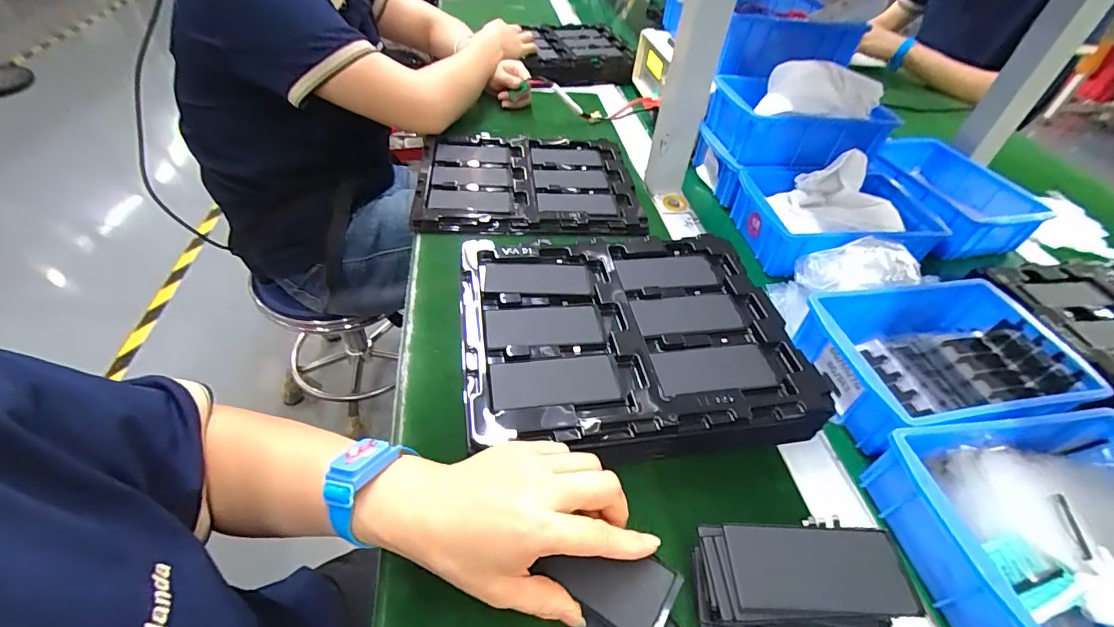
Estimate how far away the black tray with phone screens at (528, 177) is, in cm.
61.3
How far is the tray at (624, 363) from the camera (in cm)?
41.7
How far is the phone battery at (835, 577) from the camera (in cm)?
26.6
